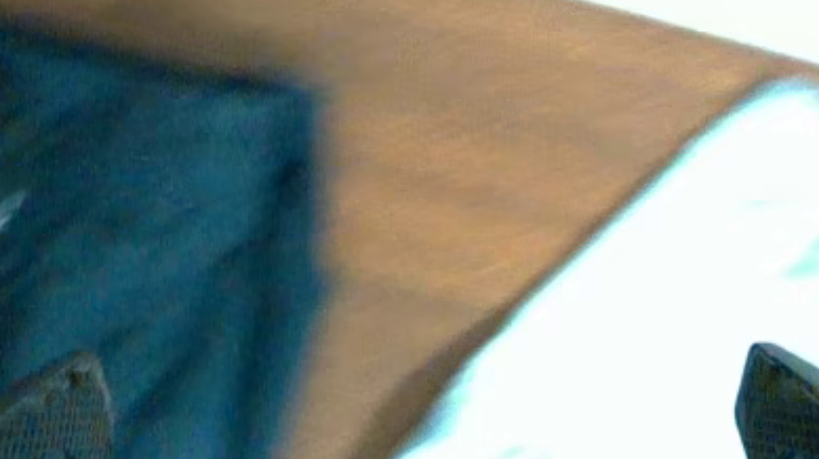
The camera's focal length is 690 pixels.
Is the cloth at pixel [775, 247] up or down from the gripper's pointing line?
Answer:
Down.
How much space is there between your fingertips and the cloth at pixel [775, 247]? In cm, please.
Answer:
~26.6 centimeters.
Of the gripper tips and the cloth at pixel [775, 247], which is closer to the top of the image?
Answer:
The cloth at pixel [775, 247].
